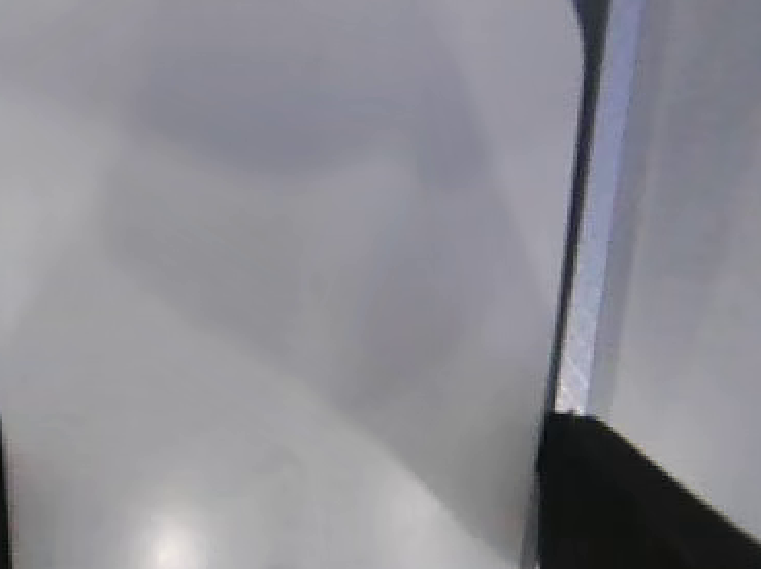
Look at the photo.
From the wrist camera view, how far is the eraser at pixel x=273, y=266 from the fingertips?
Distance is 3.2 cm.
